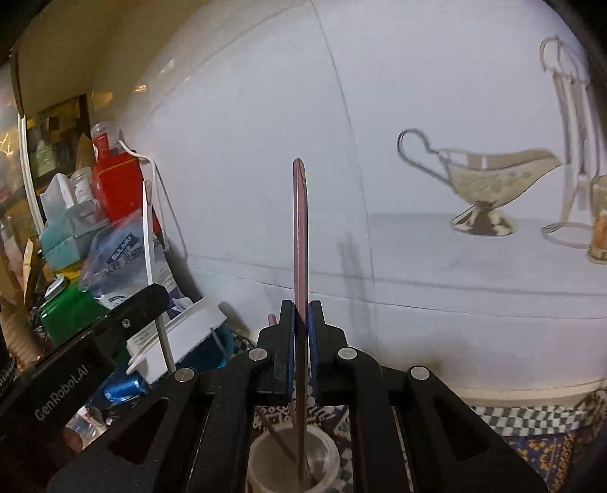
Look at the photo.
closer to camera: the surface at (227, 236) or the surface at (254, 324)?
The surface at (227, 236) is closer to the camera.
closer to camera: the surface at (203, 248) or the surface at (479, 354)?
The surface at (479, 354) is closer to the camera.
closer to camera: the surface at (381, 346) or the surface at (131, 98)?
The surface at (381, 346) is closer to the camera.
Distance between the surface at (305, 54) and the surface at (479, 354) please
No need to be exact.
I'd say 33 centimeters.
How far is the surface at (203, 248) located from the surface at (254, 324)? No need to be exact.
It's about 16 centimeters.
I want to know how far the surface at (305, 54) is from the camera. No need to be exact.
I'd say 14 centimeters.
